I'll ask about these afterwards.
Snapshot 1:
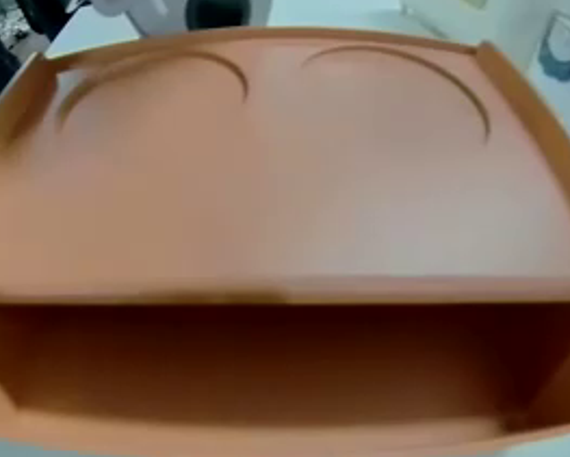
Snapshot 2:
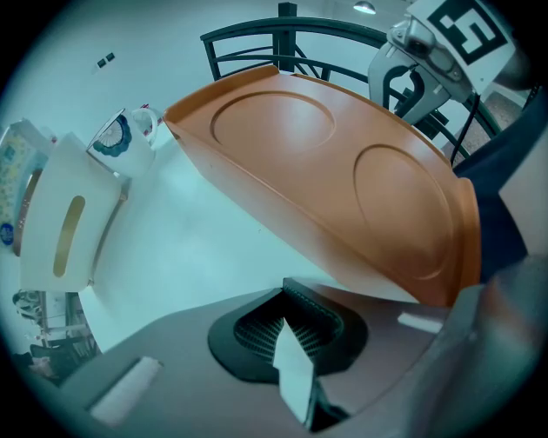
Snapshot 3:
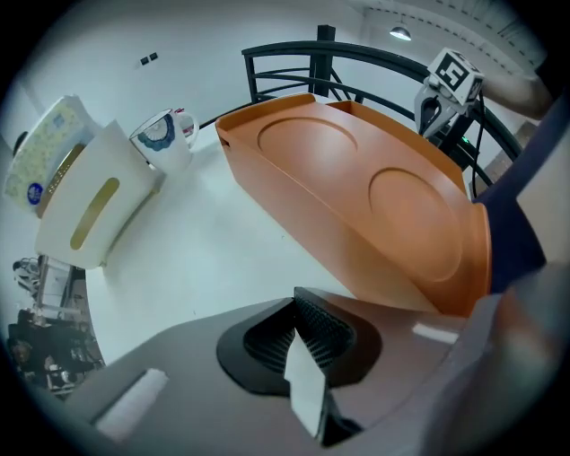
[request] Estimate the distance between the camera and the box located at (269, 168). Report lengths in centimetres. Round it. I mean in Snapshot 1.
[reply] The depth is 11 cm.
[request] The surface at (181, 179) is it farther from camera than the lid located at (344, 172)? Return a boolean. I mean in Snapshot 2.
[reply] True
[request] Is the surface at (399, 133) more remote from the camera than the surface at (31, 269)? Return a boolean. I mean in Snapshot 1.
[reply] True
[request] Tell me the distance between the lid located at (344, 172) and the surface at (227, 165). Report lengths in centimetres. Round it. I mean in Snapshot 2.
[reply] Best guess: 6 cm.
